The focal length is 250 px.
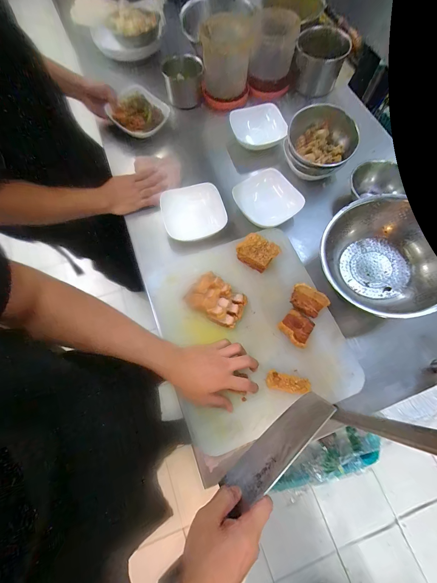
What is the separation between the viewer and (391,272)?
0.535 meters

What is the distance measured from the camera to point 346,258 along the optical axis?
55.7 cm

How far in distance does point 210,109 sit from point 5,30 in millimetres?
554

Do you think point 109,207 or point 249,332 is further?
point 109,207

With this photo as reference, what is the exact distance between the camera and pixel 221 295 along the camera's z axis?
499 millimetres

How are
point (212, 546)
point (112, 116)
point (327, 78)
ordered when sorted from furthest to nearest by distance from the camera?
point (327, 78), point (112, 116), point (212, 546)

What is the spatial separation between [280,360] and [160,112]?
2.493 feet

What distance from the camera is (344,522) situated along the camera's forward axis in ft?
3.817

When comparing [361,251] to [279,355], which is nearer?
[279,355]

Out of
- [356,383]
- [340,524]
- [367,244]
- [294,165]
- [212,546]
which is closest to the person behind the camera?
[212,546]

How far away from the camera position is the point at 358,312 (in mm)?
570

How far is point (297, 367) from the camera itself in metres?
0.483

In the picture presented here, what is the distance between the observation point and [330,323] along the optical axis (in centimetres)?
51.3

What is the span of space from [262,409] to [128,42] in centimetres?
112.4

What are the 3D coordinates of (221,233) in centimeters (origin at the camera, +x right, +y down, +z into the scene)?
(0.7, -13.8, 58.6)

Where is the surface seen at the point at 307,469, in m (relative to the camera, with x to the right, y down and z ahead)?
(0.244, 0.489, 0.681)

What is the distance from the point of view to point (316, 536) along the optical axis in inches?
44.22

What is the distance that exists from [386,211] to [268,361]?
39.6 cm

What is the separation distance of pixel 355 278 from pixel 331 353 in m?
0.179

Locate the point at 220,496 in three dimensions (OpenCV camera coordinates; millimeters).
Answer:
(3, 262, 316)

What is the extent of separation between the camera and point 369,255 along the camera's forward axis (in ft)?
1.814

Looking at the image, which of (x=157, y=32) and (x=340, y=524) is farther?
(x=340, y=524)

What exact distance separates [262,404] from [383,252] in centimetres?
41.9
